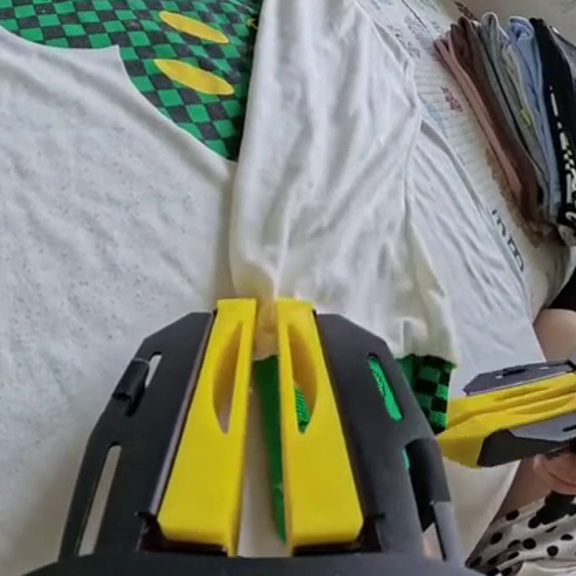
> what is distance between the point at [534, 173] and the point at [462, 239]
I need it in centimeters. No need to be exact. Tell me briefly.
They're about 43 cm apart.
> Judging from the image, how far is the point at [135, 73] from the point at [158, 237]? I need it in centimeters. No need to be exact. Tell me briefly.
Around 16 cm, point to point.
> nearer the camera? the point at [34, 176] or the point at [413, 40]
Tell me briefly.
The point at [34, 176], by the look of it.
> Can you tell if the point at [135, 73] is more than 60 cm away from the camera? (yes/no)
No
